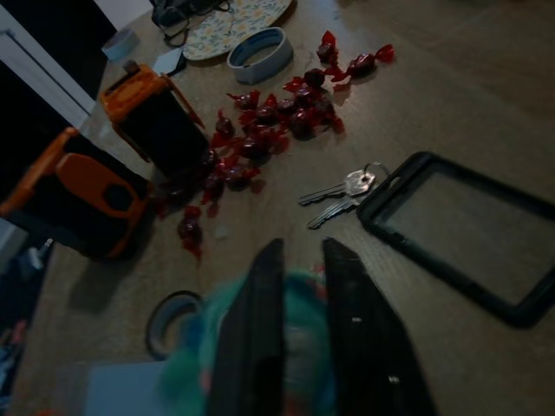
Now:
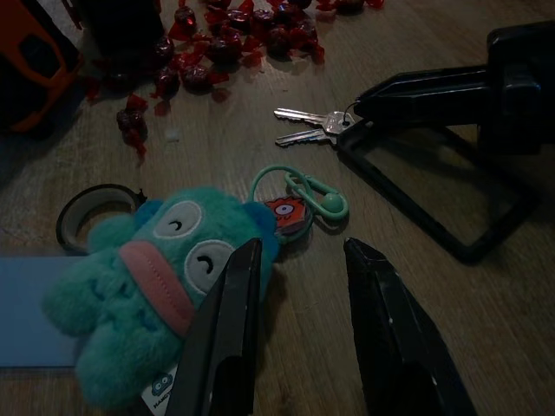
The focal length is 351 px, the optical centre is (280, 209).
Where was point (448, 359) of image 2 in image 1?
on the gripper
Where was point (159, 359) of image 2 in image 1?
out of view
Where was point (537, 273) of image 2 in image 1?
out of view
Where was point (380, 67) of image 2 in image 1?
[398, 119]
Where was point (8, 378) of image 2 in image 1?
out of view
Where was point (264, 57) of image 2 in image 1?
[290, 141]
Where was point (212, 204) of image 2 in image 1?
hidden
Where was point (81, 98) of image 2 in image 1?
[153, 217]
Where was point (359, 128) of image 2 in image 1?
[381, 191]
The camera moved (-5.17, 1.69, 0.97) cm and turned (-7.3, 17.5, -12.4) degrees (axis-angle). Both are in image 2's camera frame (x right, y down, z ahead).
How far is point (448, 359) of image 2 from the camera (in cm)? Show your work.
Same point in image 1: it moves with the camera, so can't triangulate
Depth ≈ 6.9 cm
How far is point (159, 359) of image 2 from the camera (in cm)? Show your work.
Same point in image 1: out of view, so can't triangulate
Depth ≈ 13.5 cm
